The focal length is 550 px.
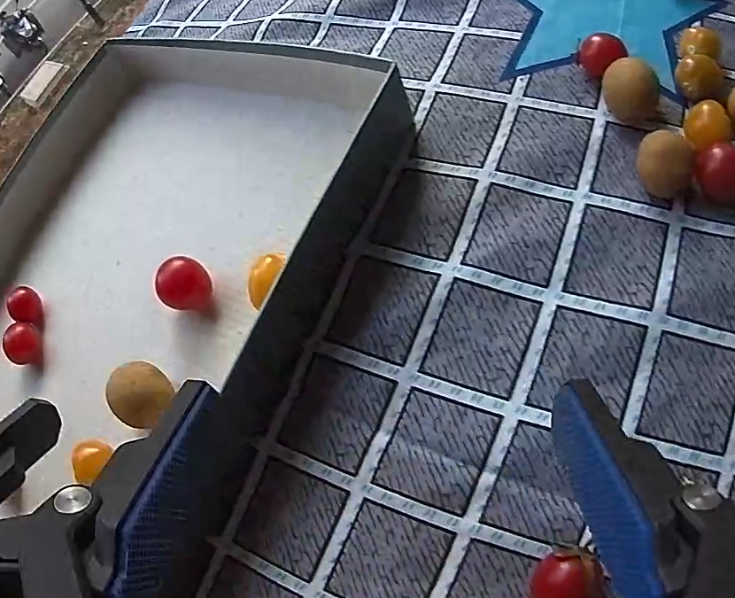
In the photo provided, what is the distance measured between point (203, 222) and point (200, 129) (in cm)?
6.2

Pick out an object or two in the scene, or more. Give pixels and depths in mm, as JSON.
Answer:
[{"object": "red tomato", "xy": [563, 584], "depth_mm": 136}, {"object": "tray", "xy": [371, 166], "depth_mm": 214}]

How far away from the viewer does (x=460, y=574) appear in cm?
16.3

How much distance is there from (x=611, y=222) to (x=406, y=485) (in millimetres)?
122

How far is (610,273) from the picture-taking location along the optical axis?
0.608 feet

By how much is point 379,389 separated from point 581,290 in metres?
0.081

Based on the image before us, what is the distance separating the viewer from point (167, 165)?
0.884 feet

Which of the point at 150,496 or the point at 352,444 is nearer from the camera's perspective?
the point at 150,496

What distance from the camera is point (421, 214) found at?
21.6 centimetres

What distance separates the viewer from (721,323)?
0.539ft

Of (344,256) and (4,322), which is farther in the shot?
(4,322)

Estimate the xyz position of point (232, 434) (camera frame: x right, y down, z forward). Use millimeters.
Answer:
(-48, 48, 185)

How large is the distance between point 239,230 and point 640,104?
0.590ft

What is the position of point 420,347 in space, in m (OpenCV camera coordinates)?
(0.019, 0.018, 0.197)

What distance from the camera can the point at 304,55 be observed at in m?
0.230

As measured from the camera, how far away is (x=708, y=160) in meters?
0.170

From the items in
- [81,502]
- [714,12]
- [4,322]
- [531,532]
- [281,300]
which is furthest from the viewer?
[4,322]

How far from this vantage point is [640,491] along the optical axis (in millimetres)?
78
